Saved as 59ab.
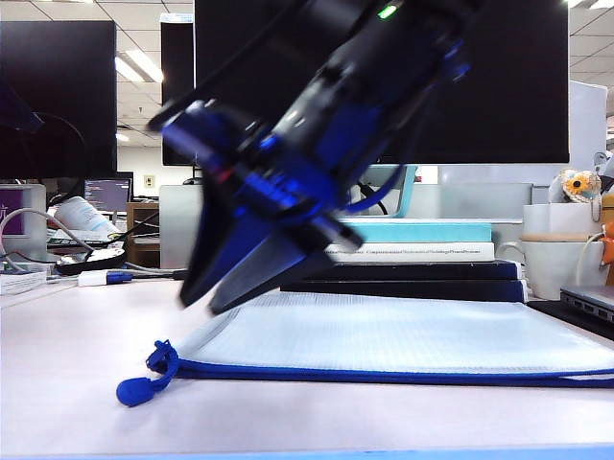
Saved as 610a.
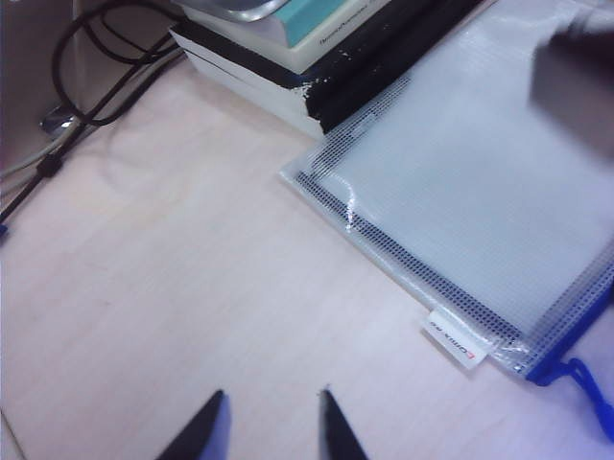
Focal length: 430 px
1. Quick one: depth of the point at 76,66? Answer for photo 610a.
45 cm from the camera.
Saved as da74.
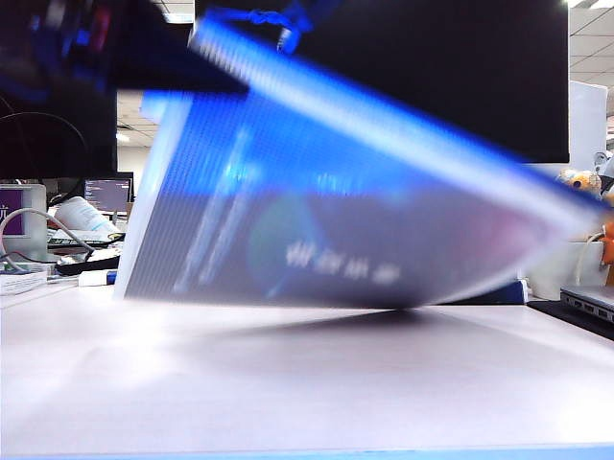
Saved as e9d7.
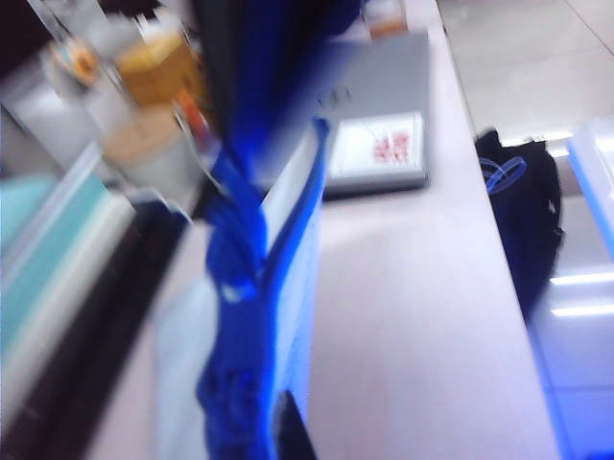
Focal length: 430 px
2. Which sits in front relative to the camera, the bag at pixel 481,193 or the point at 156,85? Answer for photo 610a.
The nearer one is the bag at pixel 481,193.
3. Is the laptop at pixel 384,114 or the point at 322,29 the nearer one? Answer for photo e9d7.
That would be the point at 322,29.
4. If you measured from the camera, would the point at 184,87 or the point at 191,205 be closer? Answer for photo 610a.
The nearer one is the point at 191,205.
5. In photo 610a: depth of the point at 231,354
The point at 231,354 sits about 30 cm away.
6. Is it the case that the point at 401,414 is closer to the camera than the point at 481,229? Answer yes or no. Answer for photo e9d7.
yes
